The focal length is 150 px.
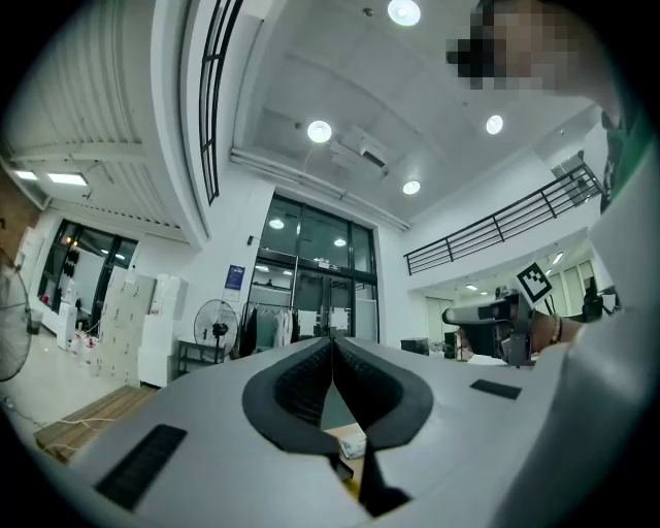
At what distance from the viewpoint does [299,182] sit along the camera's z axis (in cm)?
414.1

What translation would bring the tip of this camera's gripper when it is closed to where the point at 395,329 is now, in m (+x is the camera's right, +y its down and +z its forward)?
(2.028, 2.039, 4.432)

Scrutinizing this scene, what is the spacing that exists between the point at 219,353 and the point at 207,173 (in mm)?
3124

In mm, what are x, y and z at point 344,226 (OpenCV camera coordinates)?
(486, -1314, 5406)

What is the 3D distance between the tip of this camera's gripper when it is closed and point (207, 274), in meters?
3.412

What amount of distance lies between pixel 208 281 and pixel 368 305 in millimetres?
4259

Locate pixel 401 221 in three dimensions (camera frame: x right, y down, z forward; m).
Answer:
(2.792, -1.683, 5.784)

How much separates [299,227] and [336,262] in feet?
4.971

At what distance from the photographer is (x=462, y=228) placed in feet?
13.570

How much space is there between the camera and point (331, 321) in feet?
13.033

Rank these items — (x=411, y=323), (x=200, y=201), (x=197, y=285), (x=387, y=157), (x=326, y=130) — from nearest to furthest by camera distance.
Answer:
(x=200, y=201), (x=197, y=285), (x=326, y=130), (x=387, y=157), (x=411, y=323)

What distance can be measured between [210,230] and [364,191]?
516.7 cm

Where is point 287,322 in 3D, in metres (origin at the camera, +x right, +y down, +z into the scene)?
(-0.830, 1.112, 2.800)

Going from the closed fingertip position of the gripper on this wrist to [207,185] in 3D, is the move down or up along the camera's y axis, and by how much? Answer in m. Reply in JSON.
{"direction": "up", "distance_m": 1.599}

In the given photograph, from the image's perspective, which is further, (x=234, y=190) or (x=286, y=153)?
(x=286, y=153)

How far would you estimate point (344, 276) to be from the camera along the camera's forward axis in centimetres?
460.6

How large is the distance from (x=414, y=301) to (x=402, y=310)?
85.6cm

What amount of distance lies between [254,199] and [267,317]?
284.6 cm

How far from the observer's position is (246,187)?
3537mm

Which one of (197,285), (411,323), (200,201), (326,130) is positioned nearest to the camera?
(200,201)

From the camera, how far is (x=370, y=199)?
5927 millimetres

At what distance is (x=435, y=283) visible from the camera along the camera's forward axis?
459.5 centimetres

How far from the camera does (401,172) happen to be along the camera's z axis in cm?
474.8

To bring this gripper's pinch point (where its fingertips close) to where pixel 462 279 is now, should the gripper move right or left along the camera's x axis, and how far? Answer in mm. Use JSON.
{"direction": "right", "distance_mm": 4201}

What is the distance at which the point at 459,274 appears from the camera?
155.98 inches

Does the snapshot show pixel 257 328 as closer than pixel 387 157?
Yes

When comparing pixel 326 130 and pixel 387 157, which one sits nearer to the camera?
pixel 326 130
